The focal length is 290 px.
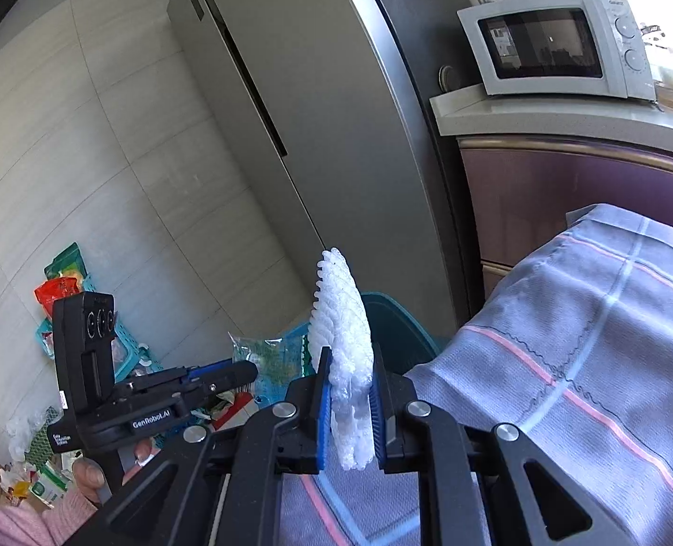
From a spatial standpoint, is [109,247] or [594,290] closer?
[594,290]

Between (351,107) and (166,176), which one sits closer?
(351,107)

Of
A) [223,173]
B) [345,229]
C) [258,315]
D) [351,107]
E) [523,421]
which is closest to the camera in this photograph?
[523,421]

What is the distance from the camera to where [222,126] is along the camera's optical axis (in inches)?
42.11

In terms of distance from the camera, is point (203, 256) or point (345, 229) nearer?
point (345, 229)

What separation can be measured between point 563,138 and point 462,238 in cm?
37.1

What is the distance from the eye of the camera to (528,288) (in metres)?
0.20

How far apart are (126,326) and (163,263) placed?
34.8cm

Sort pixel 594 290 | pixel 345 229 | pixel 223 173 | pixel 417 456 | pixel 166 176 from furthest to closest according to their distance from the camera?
pixel 223 173, pixel 166 176, pixel 345 229, pixel 594 290, pixel 417 456

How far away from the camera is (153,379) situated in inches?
8.11

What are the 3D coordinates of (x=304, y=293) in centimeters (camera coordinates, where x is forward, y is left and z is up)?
(160.5, 17.9, -11.5)

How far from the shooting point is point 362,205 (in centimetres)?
75.5

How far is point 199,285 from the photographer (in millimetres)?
1252

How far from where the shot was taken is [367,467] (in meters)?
0.15

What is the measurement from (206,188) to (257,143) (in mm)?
376

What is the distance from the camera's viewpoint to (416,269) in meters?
0.76

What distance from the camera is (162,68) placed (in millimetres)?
875

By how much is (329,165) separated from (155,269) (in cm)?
90.7

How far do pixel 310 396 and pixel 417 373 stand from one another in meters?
0.13

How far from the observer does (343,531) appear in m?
0.12

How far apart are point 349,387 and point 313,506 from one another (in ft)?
0.37

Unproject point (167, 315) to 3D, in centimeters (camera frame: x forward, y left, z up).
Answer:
(117.8, 79.2, -19.0)

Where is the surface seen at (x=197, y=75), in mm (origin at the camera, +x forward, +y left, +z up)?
(921, 599, 852)
